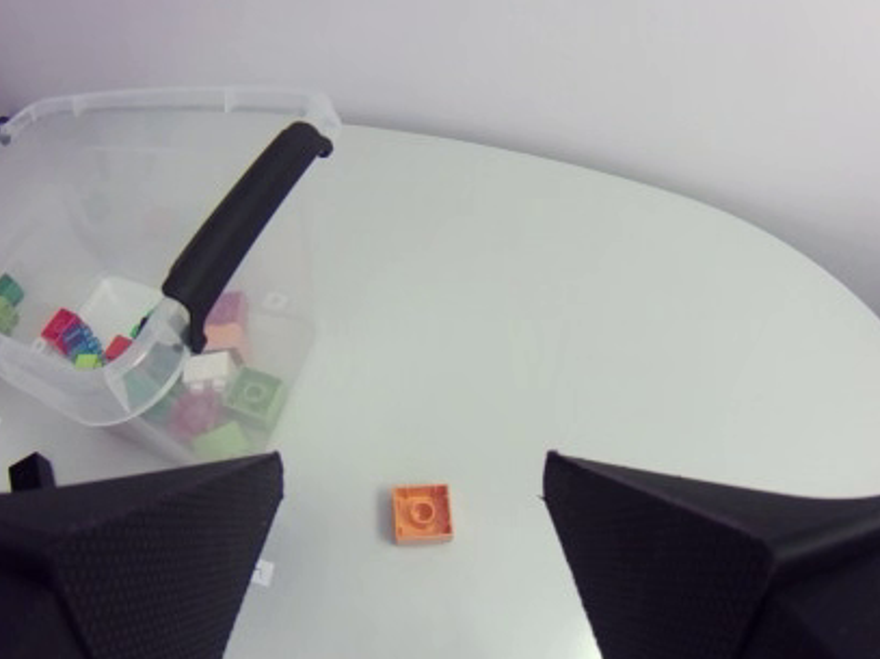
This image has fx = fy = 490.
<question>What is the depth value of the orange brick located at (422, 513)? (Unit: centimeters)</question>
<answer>About 27.3 cm.</answer>
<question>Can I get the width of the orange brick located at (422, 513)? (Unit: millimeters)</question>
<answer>About 34 mm.</answer>
